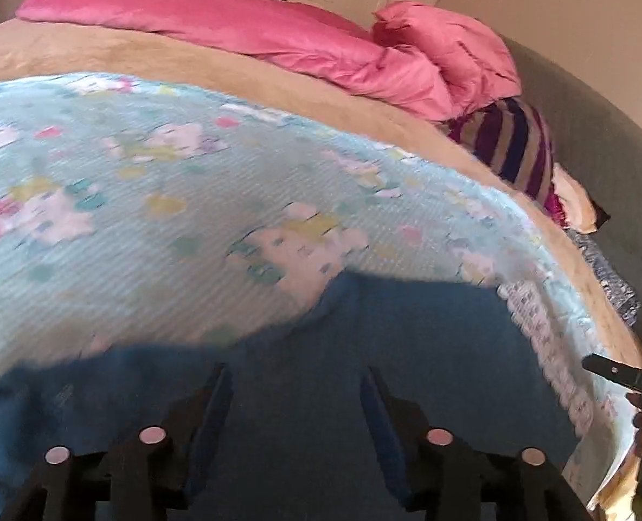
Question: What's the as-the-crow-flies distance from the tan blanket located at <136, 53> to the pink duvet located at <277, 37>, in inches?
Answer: 13.6 inches

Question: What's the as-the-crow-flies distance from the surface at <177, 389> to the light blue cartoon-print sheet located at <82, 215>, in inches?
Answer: 6.1 inches

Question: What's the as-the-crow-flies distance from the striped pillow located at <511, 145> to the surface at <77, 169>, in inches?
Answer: 42.2 inches

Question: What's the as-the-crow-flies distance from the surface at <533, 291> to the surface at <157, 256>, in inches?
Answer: 19.2 inches

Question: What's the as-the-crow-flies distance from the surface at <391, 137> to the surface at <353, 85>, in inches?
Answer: 9.0 inches

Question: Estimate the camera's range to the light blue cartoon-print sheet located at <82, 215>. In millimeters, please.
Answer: Somewhere near 203 millimeters.

